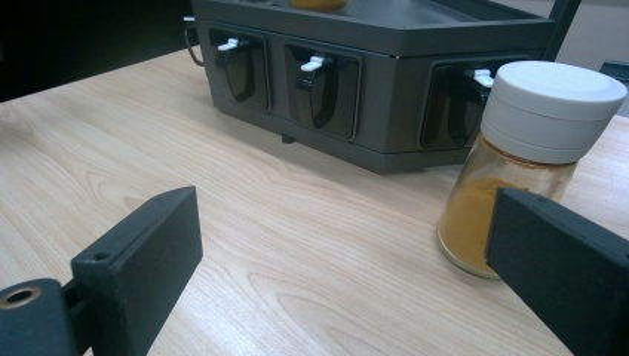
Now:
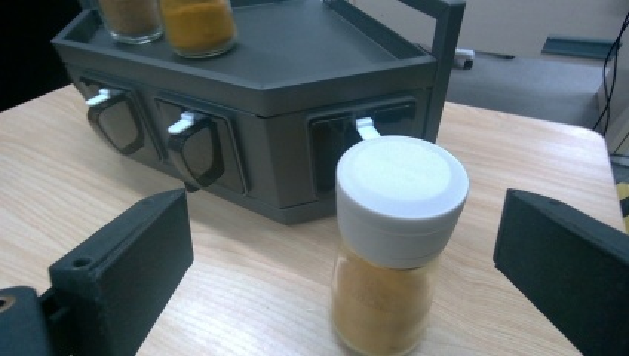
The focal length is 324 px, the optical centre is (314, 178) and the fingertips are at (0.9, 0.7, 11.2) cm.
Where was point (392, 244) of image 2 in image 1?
[545, 127]
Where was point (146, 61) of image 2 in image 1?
[284, 10]
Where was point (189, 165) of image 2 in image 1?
[312, 104]
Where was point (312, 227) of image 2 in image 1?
[405, 179]
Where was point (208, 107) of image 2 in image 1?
[338, 50]
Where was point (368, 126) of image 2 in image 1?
[486, 76]
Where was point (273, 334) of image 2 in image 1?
[383, 253]
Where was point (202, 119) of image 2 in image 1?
[328, 63]
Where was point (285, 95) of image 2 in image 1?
[419, 38]
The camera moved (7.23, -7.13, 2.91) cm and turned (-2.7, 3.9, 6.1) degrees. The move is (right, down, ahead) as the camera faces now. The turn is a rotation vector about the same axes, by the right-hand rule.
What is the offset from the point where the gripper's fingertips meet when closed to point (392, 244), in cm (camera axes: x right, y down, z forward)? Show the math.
Same point in image 1: (545, 127)
Lens distortion: small
Without the rotation = (545, 127) rotated by (2.7, -3.9, -6.1) degrees = (508, 91)
Parallax in y = 91 - 244 = -153 px
Pixels from centre = 91 - 178 = -87 px
Depth = (focal length * move down - pixels from centre * move ahead) / parallax = (324 * (-7.13) - (-87) * 2.91) / (-153) = (-2310.12 - (-253.17)) / (-153) = -2056.95 / (-153) = 13.4 cm
Right of the camera = (x - centre x) * depth / focal length = (392 - 314) * 13.4 / 324 = 3.2 cm
Down from the camera = (y - centre y) * depth / focal length = (244 - 178) * 13.4 / 324 = 2.7 cm
Offset = (right, down, depth) - fingertips = (3.2, 2.7, 13.4) - (0.9, 0.7, 11.2) = (2.3, 2.0, 2.2) cm
Between the fingers? no
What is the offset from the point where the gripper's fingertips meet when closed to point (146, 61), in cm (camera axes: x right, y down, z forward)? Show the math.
Same point in image 1: (284, 10)
Lens distortion: small
Without the rotation = (284, 10) rotated by (2.7, -3.9, -6.1) degrees = (241, -6)
Parallax in x = 241 - 146 = 95 px
Pixels from centre = 241 - 314 = -73 px
Depth = (focal length * move right - pixels from centre * move ahead) / parallax = (324 * 7.23 - (-73) * 2.91) / 95 = (2342.52 - (-212.43)) / 95 = 2554.95 / 95 = 26.9 cm
Right of the camera ~ -14.1 cm
Down from the camera ~ -9.8 cm
Offset = (right, down, depth) - fingertips = (-14.1, -9.8, 26.9) - (0.9, 0.7, 11.2) = (-15.0, -10.5, 15.7) cm
Between the fingers? no
